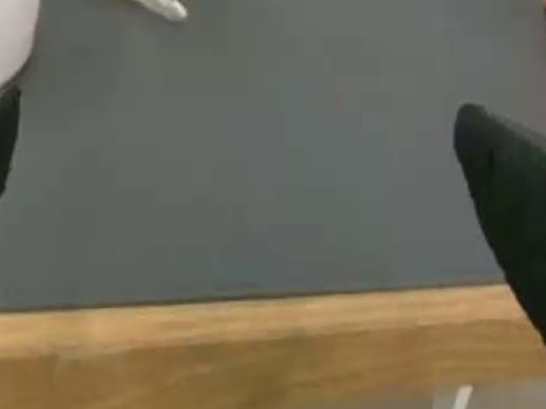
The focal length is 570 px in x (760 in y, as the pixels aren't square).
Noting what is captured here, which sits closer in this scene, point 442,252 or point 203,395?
point 203,395

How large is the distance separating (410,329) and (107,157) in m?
0.13

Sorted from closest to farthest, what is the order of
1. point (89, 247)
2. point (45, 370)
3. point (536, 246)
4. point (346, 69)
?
point (536, 246)
point (45, 370)
point (89, 247)
point (346, 69)

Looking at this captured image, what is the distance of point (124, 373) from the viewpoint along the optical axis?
16.8cm

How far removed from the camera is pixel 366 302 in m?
0.20

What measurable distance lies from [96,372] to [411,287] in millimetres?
111

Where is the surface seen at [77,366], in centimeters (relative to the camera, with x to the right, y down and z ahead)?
(-5.6, 3.5, 16.2)

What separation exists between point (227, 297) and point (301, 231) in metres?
0.05

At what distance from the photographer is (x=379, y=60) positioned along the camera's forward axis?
15.57 inches

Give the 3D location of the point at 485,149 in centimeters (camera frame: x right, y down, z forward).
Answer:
(4.4, -0.9, 12.5)

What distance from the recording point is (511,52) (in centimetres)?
45.6

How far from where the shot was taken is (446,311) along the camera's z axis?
20.6cm

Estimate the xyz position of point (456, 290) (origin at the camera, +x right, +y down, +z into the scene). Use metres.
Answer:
(0.064, 0.022, 0.216)

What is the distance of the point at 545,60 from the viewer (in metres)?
0.45

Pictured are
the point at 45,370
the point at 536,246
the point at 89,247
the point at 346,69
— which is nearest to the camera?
the point at 536,246

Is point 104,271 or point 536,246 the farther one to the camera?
point 104,271

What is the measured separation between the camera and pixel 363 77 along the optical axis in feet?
1.20

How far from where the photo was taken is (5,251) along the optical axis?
18.3 cm

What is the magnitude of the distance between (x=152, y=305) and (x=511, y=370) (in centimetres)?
12.9

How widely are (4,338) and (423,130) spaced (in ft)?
0.77

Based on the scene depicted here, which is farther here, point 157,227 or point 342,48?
point 342,48

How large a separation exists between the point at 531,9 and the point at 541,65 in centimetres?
15.9

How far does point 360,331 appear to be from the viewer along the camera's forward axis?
0.627ft
